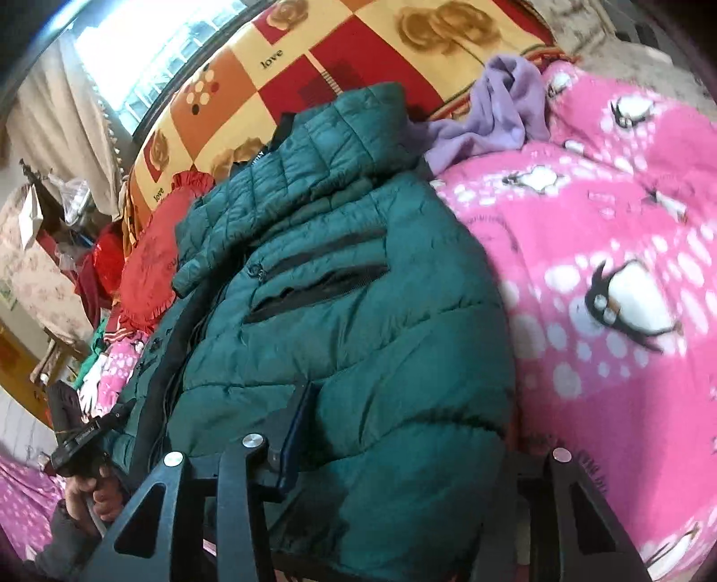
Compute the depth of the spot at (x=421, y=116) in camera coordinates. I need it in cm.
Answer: 34.8 centimetres
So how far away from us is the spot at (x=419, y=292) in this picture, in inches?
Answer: 5.0 inches
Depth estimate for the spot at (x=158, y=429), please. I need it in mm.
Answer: 166 millimetres
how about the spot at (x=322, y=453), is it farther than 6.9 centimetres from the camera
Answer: Yes
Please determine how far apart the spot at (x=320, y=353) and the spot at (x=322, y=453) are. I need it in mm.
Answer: 48 millimetres
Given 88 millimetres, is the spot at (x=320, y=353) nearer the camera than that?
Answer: No
